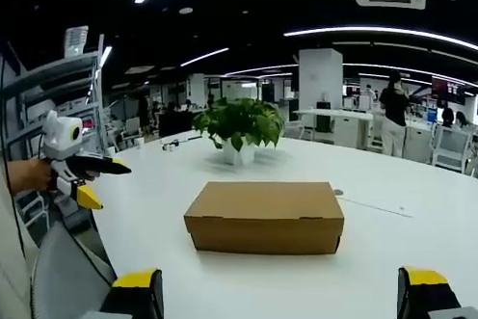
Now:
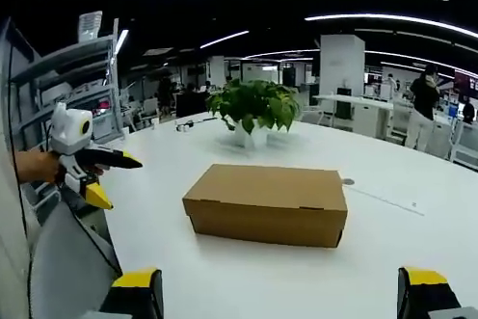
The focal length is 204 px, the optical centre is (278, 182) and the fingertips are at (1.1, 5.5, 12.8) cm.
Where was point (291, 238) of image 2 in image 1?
[290, 248]
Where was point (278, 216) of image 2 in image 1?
[278, 228]
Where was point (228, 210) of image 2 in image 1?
[229, 225]
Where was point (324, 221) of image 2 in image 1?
[323, 229]
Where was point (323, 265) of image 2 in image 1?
[322, 272]
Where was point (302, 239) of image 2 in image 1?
[301, 248]
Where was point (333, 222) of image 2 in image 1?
[332, 229]
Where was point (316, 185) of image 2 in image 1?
[310, 196]
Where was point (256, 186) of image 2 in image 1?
[255, 201]
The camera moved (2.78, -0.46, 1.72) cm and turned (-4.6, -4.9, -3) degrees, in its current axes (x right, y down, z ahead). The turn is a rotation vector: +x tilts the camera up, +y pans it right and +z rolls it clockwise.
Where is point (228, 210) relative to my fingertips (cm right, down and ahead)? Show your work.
Same point in image 1: (229, 225)
Lens distortion: small
Without the rotation = (229, 225) rotated by (4.6, 4.9, 3) degrees = (246, 205)
Disparity in x = 246 - 228 = 18 px
Pixels from centre = 246 - 278 = -32 px
Depth = (focal length * move right - pixels from centre * move ahead) / disparity = (204 * 2.78 - (-32) * 1.72) / 18 = (567.12 - (-55.04)) / 18 = 622.16 / 18 = 34.6 cm
Right of the camera: about -8.7 cm
Down from the camera: about 4.9 cm
From the fingertips = (right, down, depth) - fingertips = (-8.7, 4.9, 34.6) - (1.1, 5.5, 12.8) = (-9.8, -0.6, 21.8) cm
Would the fingertips close on that exact spot? no
